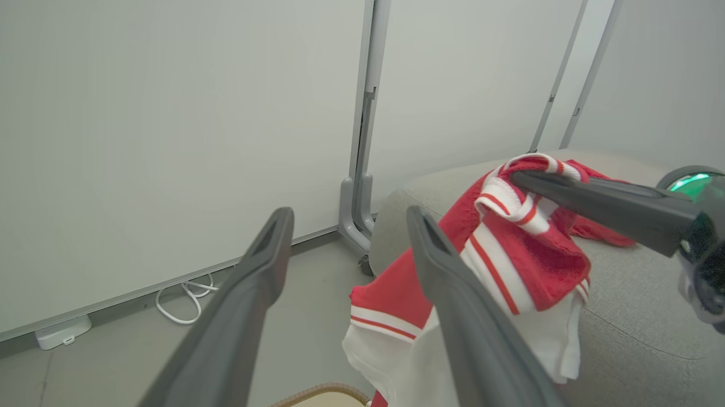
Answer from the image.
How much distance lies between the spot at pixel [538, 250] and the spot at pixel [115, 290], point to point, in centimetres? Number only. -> 79.6
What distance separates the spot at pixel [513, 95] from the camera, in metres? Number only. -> 1.185
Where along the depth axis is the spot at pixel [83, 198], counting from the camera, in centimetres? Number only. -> 51.0
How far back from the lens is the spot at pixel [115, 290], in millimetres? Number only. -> 617
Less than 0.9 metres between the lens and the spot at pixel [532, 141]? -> nope
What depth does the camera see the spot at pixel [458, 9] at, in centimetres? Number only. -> 82.2
